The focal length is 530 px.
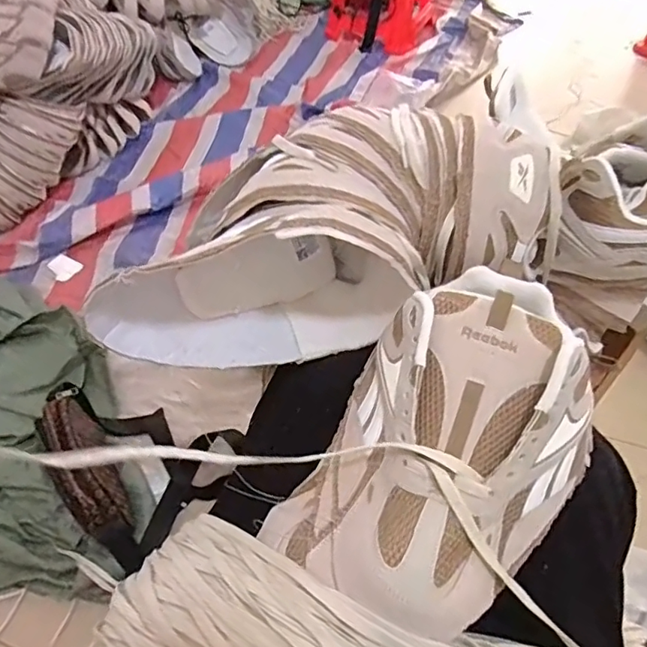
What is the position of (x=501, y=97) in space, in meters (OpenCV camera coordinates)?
(0.157, -0.199, 0.470)

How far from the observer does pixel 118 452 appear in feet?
1.137

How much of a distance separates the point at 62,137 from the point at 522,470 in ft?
4.249

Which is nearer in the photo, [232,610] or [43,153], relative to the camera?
[232,610]

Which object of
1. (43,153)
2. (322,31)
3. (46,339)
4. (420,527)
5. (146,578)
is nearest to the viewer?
(420,527)

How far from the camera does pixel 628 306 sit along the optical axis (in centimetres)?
50.1

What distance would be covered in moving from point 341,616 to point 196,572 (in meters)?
0.111

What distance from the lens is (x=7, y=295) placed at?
1.087 m

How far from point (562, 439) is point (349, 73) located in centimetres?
160.4

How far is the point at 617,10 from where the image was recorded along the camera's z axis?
207.4 cm

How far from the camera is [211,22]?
5.726 feet

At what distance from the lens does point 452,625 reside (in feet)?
0.997

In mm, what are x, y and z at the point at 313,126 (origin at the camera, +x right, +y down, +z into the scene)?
(-8, -159, 429)

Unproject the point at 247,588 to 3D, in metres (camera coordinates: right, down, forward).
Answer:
(-0.048, 0.167, 0.336)

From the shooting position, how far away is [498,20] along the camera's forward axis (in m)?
1.894

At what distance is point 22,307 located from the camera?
3.583 feet

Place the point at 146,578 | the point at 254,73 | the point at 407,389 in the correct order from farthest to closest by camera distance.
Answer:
the point at 254,73
the point at 146,578
the point at 407,389

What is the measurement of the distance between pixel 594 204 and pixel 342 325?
0.750 feet

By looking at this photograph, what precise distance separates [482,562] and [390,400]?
110 millimetres

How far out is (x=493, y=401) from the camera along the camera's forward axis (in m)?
0.324

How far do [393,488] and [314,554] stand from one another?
67 mm

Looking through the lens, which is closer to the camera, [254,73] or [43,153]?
[43,153]
